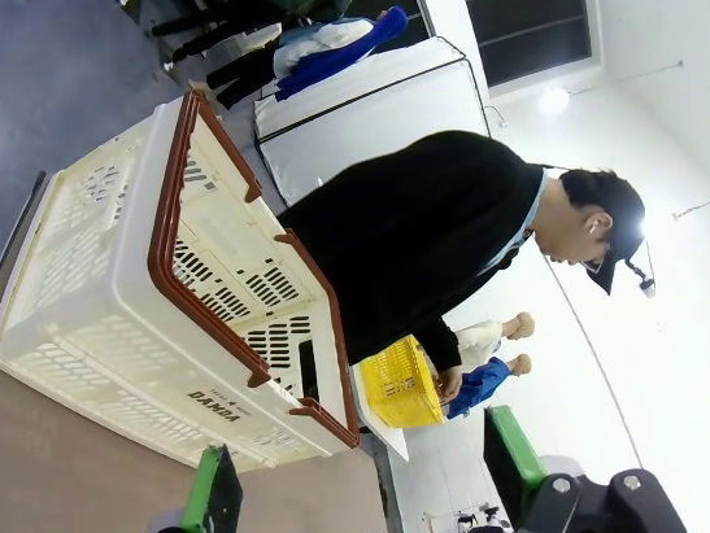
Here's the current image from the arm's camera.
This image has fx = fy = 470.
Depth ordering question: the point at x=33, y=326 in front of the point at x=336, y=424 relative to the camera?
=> Yes.
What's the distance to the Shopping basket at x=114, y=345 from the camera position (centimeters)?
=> I'd say 31.9 cm.
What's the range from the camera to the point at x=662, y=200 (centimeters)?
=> Somewhere near 354.1 cm.
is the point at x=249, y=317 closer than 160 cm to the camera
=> Yes.
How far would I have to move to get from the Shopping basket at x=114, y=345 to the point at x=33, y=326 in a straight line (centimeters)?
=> Roughly 7.2 cm in a straight line.
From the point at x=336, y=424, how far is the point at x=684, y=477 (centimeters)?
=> That's roughly 336.8 cm.
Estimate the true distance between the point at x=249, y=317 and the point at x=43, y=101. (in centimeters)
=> 116.1 cm
